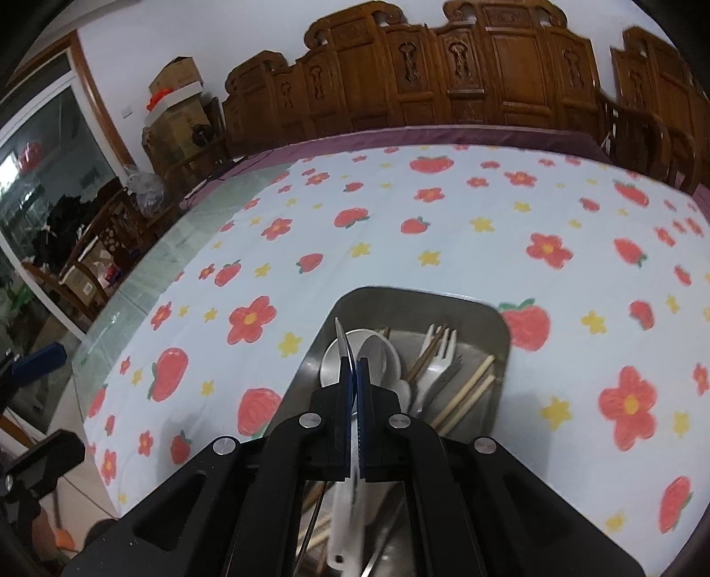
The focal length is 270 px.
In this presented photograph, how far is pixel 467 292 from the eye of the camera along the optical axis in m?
0.236

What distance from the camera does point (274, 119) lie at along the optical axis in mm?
1297

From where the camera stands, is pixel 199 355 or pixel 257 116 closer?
pixel 199 355

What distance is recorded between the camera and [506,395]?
167 millimetres

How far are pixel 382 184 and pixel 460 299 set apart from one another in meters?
0.317

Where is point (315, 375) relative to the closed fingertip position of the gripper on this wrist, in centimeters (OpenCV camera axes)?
(-2.7, 1.6, 5.4)

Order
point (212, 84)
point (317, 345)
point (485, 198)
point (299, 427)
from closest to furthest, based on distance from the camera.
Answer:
point (299, 427) → point (317, 345) → point (485, 198) → point (212, 84)

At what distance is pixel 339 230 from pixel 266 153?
1338 mm

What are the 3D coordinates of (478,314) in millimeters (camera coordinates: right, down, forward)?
(81, 10, 165)

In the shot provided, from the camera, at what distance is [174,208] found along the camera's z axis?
4.673 feet

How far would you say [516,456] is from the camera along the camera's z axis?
136mm

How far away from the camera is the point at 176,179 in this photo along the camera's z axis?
131.5 cm

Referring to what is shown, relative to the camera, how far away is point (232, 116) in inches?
55.00

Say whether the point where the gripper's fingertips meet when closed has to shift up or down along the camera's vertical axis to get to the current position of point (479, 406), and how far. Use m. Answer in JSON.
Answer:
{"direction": "down", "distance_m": 0.039}

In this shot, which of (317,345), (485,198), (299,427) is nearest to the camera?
(299,427)

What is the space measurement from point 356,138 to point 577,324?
3.681 feet

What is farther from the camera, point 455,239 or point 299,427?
point 455,239

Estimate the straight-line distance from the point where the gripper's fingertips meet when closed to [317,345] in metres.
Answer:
0.060

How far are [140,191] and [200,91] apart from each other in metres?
0.814

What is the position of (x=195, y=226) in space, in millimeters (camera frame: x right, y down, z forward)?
(-410, -189, 605)

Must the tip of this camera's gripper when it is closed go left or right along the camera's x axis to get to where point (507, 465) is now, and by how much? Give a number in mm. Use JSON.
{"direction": "right", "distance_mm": 41}

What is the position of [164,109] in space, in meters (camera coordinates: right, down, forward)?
(-1.214, -1.220, 1.116)

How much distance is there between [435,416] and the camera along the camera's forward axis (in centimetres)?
17.2

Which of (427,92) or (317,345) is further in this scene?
(427,92)

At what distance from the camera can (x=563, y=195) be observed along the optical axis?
285 millimetres

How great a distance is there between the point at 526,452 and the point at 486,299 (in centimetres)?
13.7

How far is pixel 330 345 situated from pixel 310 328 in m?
0.076
